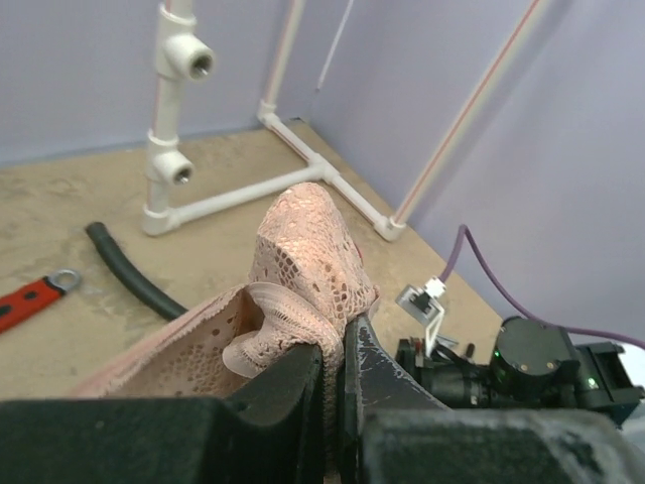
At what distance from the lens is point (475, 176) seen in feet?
2.605

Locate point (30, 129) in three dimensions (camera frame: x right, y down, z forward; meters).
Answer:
(-0.415, -0.160, 0.660)

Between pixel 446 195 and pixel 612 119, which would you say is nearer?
pixel 612 119

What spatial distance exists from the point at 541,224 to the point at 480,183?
13.6cm

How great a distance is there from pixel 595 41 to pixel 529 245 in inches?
13.39

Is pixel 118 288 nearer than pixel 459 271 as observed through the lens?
Yes

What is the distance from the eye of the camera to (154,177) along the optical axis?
567 mm

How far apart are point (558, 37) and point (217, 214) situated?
1.978 ft

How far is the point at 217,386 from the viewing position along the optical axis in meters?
0.155

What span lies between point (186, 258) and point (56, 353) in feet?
0.656

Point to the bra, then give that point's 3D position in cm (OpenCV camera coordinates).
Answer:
(307,248), at (-0.4, 0.2, 13.2)

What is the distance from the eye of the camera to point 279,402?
2.95 inches

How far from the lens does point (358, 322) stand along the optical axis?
0.128 m

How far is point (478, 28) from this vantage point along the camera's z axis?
2.337 ft

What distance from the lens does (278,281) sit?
13.4cm

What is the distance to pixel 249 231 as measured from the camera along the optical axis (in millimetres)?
725

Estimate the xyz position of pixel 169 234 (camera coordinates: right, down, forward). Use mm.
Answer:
(-223, -11, 664)

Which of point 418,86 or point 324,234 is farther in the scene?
point 418,86
